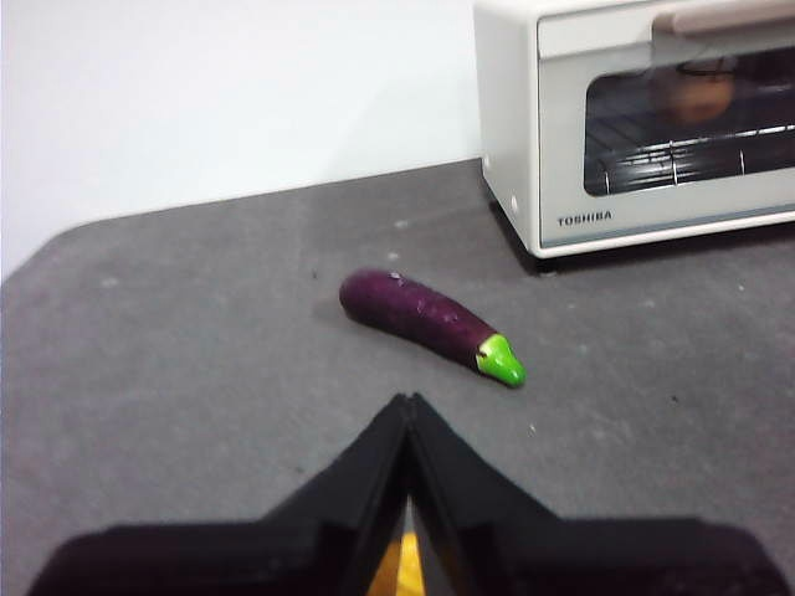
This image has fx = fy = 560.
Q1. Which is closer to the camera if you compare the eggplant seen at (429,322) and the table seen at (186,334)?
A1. the eggplant

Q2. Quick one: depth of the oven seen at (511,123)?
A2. 0.45m

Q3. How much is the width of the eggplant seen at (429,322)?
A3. 0.04m

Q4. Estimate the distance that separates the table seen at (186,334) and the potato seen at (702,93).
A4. 0.42m

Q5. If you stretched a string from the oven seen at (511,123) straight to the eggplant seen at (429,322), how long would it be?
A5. 0.18m

